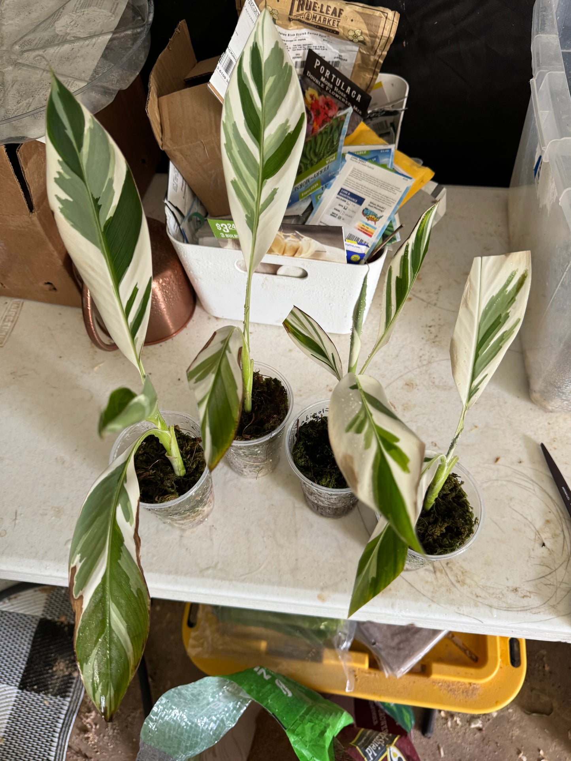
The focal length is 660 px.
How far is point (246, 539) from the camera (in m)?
0.70
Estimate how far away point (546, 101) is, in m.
0.69
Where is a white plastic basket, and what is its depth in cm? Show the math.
Location: (277, 285)
Opposite edges: (187, 273), (372, 297)
Size in pixels = sqrt((372 - 187)^2 + (297 - 273)^2) = 187 px
True size: about 20.8 cm
Distance from the camera = focal length * true size / size in pixels = 660 * 20.8 / 187 = 73.4 cm
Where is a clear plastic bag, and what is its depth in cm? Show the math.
Location: (271, 638)
Opposite edges: (193, 631), (350, 646)
Size in pixels = sqrt((350 - 193)^2 + (646 - 631)^2) = 158 px
True size: about 22.4 cm
Distance from the camera = focal length * true size / size in pixels = 660 * 22.4 / 158 = 93.6 cm
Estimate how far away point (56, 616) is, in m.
1.05
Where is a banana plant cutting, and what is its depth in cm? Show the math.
Location: (123, 313)
Opposite edges: (55, 81), (114, 711)
Size in pixels = sqrt((114 - 55)^2 + (711 - 81)^2) = 633 px
True size: about 48.3 cm
Distance from the camera = focal length * true size / size in pixels = 660 * 48.3 / 633 = 50.4 cm
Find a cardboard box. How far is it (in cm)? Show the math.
Location: (188, 120)
Opposite edges: (176, 29), (214, 216)
Size in pixels = sqrt((214 - 176)^2 + (216 - 29)^2) = 191 px
True size: about 20.8 cm
Distance from the camera = focal length * true size / size in pixels = 660 * 20.8 / 191 = 71.9 cm
